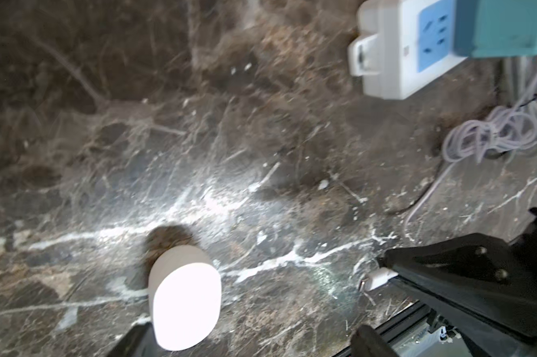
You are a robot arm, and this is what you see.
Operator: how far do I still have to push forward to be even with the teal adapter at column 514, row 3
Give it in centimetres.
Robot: 11.0 centimetres.
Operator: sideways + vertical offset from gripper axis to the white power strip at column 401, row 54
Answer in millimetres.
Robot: Right: 90 millimetres and up: 81 millimetres.
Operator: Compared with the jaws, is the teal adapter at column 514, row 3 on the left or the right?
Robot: Right.
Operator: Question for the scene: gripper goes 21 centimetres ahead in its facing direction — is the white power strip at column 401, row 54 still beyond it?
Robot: Nope.
